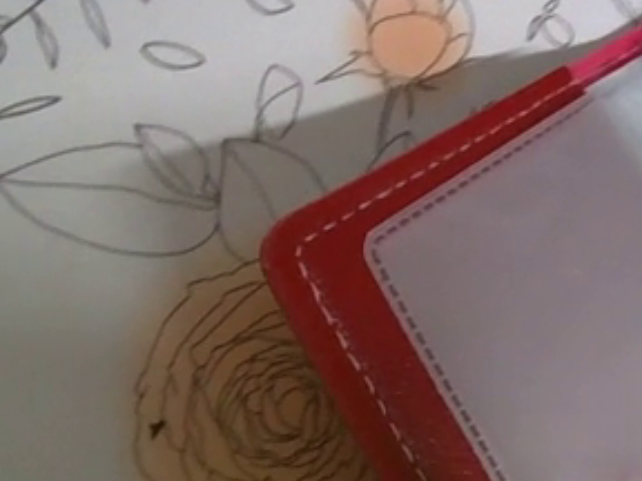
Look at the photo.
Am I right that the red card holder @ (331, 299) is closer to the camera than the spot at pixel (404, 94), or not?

yes

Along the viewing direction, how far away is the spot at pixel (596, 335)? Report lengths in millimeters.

113 millimeters.

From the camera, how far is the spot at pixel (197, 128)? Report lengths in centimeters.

11.6 centimeters or so.

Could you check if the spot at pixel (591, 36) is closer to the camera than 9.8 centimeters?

no

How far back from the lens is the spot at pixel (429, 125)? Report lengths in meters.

It's roughly 0.124 meters from the lens.

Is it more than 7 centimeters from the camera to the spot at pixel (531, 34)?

yes

